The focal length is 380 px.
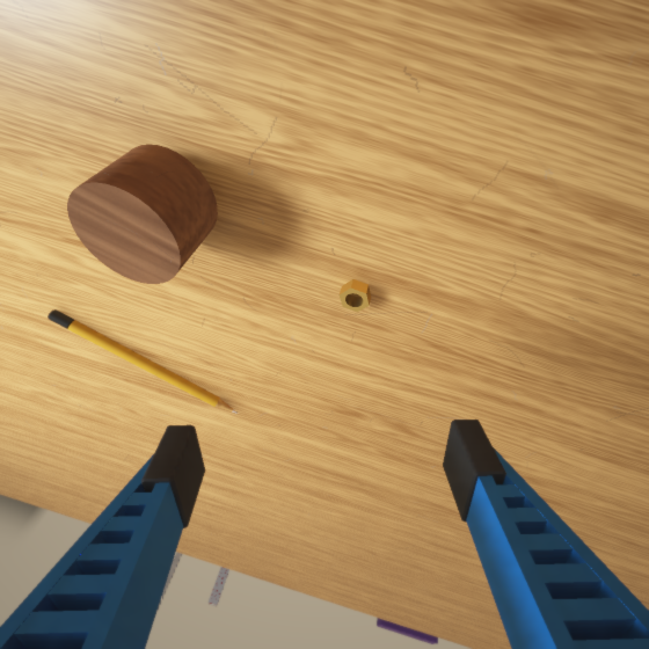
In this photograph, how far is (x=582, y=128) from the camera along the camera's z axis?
112 millimetres

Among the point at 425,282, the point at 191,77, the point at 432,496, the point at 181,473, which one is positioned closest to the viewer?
the point at 181,473

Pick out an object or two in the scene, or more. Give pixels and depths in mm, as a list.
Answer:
- nut [352, 300]: 180 mm
- pen [136, 359]: 262 mm
- cylinder [144, 213]: 132 mm

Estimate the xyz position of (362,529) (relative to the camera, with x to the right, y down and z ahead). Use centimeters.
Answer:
(4.3, 23.3, 43.0)

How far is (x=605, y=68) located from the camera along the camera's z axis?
10.2 cm

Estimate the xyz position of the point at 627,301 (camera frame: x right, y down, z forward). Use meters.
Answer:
(0.120, -0.009, 0.150)

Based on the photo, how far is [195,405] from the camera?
0.304m

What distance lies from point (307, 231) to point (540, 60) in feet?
0.307

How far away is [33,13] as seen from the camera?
0.411 feet

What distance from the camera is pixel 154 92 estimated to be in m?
0.134

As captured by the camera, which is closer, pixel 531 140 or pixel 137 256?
pixel 531 140

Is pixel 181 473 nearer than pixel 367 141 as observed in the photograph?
Yes

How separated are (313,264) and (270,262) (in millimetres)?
21

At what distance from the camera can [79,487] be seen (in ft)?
2.031

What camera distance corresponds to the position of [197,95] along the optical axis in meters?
0.132

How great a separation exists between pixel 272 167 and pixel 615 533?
14.26 inches

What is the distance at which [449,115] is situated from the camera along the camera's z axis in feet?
0.388
